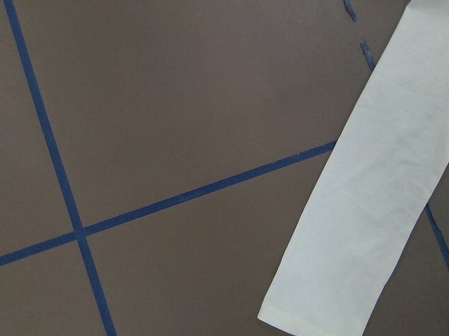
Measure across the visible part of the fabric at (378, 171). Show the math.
Real size ≈ 13.1 cm
Edges: (334, 149), (429, 197)
Apparent size = sqrt((429 - 334)^2 + (197 - 149)^2) = 106 px
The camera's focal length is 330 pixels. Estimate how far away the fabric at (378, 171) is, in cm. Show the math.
Distance from the camera = focal length * real size / apparent size = 330 * 13.1 / 106 = 40.8 cm
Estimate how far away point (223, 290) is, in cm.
36.3
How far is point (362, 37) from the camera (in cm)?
41.8
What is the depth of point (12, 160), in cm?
35.5
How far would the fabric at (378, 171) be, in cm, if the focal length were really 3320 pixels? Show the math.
Distance from the camera = focal length * real size / apparent size = 3320 * 13.1 / 106 = 410.3 cm
